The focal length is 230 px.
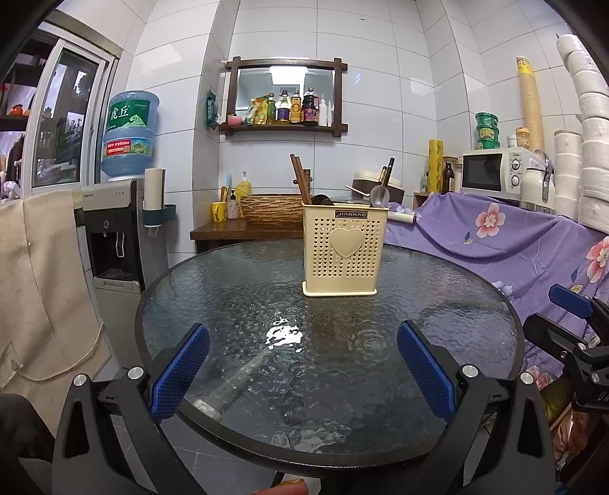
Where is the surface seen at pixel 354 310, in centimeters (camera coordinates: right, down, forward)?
(8.0, 8.6, 35.7)

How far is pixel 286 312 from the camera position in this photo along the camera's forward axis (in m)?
0.349

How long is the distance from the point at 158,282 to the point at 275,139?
1165 mm

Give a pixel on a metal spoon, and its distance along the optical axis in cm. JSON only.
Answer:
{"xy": [380, 197], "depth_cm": 39.8}

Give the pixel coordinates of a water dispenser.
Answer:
(114, 236)

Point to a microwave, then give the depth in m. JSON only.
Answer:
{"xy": [495, 171], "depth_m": 0.774}

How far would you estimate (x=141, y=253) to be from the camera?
2.586 ft

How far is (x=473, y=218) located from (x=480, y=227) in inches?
2.95

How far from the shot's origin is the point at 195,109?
2.791ft

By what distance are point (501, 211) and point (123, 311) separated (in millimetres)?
1677

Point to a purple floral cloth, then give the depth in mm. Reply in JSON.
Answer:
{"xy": [495, 236], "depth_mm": 691}

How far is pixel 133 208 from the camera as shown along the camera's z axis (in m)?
0.711

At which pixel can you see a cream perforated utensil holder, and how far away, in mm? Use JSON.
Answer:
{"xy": [345, 255], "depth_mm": 381}

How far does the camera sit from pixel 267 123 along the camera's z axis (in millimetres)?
1187

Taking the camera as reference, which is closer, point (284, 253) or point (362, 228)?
point (362, 228)

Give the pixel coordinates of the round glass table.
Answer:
[236,289]

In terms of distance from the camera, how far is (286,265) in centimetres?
56.8

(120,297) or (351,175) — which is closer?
(120,297)

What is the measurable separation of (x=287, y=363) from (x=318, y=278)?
17.9cm

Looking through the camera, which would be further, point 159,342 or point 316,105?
point 316,105

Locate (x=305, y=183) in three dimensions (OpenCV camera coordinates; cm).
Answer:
(0.2, -12.6, 39.2)

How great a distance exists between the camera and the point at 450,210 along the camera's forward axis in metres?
1.011

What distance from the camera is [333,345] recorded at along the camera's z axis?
0.273 meters
